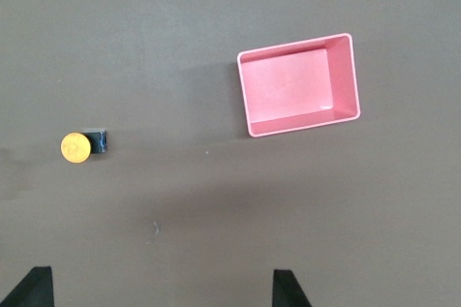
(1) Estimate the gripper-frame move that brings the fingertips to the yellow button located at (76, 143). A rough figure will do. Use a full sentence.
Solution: Reaching the yellow button located at (76, 143) means the fingers travel 0.13 metres left, 0.02 metres up and 0.32 metres forward.
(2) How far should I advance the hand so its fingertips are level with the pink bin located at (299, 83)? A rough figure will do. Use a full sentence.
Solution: Along the gripper's pointing direction, the pink bin located at (299, 83) lies ahead of the fingertips by 0.39 metres.
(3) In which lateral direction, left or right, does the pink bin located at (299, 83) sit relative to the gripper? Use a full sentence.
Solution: The lateral correction needed for the pink bin located at (299, 83) is to the right.
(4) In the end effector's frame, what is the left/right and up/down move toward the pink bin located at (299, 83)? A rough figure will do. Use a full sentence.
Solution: The sideways and vertical offset from the gripper's axis to the pink bin located at (299, 83) is 0.17 metres right and 0.10 metres up.
